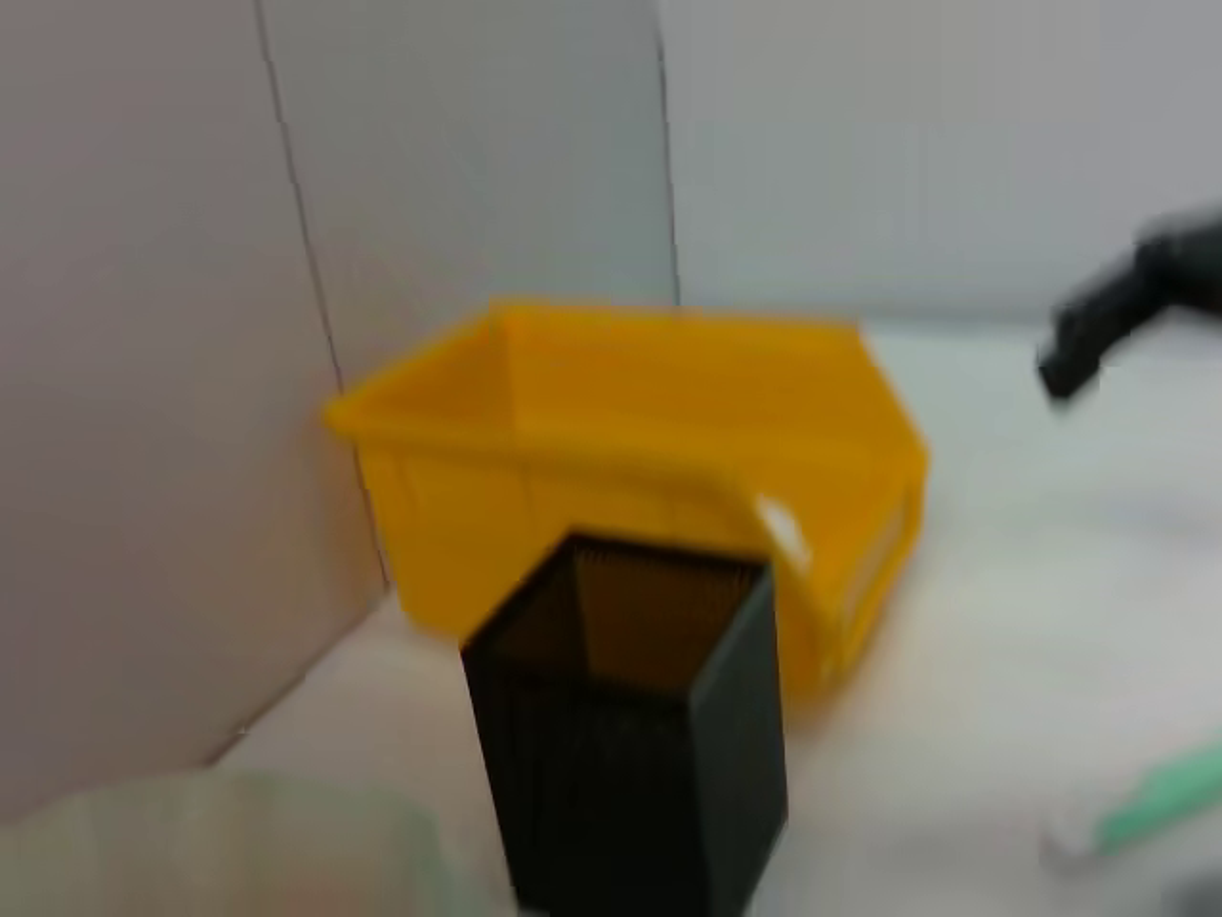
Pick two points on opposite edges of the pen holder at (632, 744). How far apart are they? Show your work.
Physical span ≈ 10.0 cm
Opposite edges: (479, 736), (782, 717)
Span in pixels = √((782 − 479)² + (736 − 717)²) = 304 px
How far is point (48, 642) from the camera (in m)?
0.391
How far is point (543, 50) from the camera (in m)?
0.654
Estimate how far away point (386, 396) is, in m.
0.501
